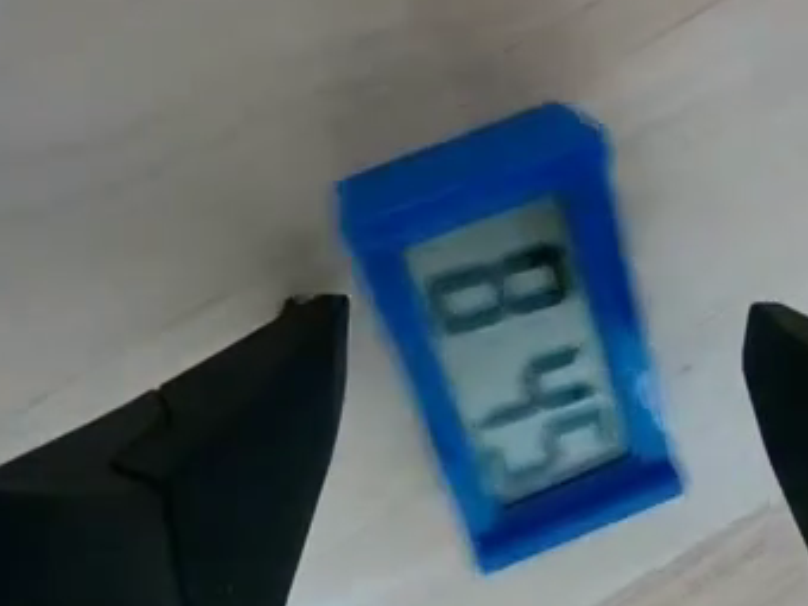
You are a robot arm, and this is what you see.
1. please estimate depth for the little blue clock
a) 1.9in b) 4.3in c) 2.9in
b
